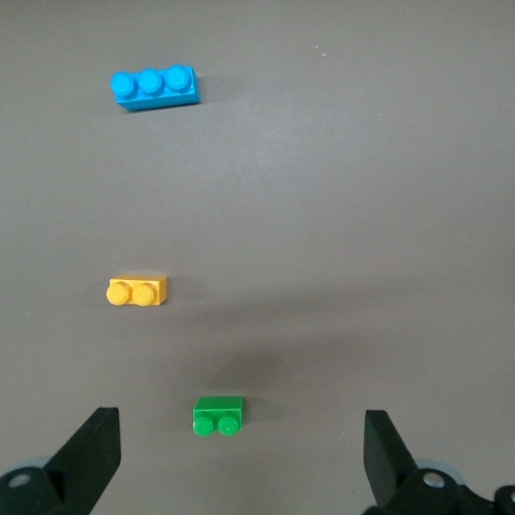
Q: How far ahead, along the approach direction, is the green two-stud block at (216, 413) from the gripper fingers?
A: 35.8 cm.
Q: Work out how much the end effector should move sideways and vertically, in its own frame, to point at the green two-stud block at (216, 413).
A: Left by 6.0 cm, down by 16.5 cm.
